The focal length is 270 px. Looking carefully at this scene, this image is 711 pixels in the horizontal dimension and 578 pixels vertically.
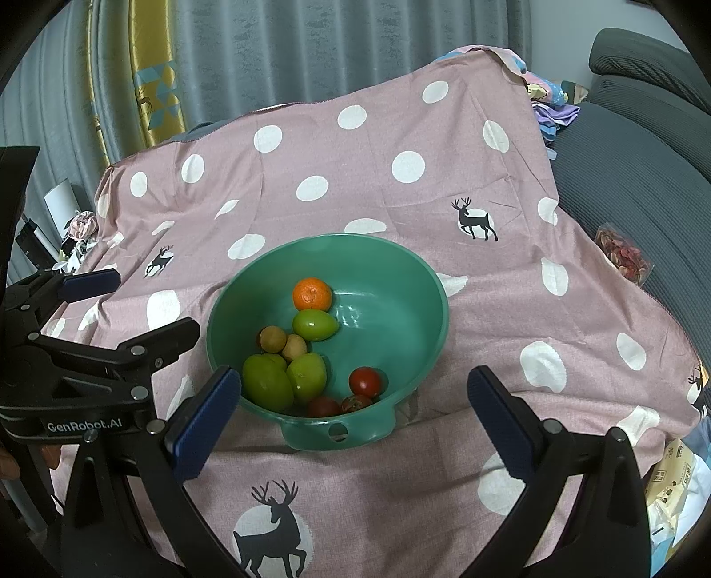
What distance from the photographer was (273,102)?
30.72 inches

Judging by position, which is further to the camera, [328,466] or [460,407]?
[460,407]

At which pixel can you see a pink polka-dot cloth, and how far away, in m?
(489, 311), 0.301 m

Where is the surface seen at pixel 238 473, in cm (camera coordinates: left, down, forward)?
(9.1, 14.0, 15.9)

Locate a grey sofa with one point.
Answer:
[645, 169]

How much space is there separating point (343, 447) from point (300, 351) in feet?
0.407

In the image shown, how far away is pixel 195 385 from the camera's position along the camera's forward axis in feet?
0.697

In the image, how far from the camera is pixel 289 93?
79.0 cm

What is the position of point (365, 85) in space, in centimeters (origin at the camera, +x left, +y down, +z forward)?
(-2.8, -76.9, 81.3)

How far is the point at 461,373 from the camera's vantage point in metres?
0.243

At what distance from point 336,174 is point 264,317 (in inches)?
14.57

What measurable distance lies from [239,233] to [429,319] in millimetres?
383

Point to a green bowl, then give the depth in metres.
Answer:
(400, 262), 0.266 metres

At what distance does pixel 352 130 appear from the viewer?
0.522 m

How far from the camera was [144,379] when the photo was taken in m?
0.077

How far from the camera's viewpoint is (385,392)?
22.6cm

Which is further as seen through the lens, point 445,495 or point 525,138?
point 525,138

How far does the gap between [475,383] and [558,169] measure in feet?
1.882

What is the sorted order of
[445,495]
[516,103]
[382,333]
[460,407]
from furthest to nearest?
[516,103] > [382,333] > [460,407] > [445,495]

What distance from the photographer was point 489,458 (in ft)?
0.585
